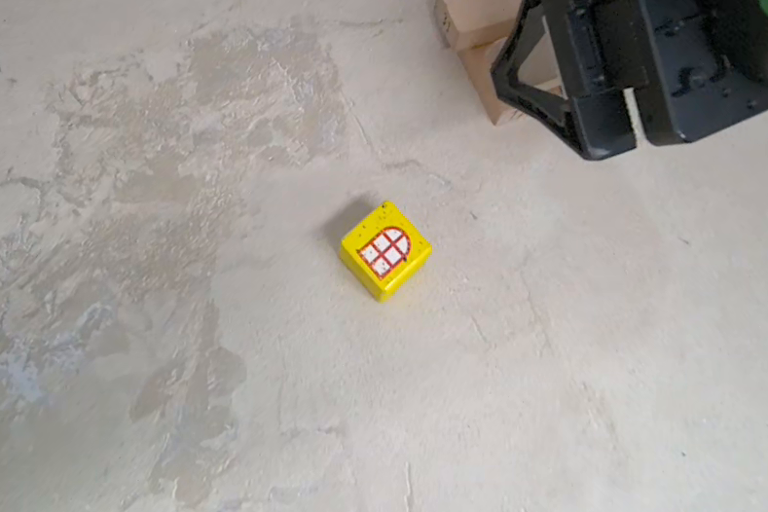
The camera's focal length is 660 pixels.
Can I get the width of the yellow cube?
About 3.2 cm.
